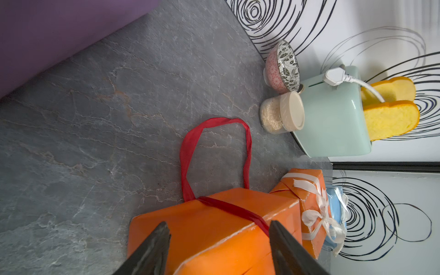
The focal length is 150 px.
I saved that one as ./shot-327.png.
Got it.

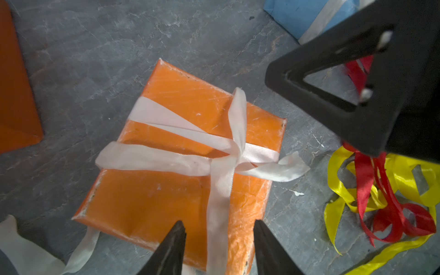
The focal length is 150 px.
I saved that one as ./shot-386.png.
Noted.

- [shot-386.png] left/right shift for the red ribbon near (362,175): right 8 in
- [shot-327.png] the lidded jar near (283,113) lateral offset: right 5 in
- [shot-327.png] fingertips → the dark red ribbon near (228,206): 3 in
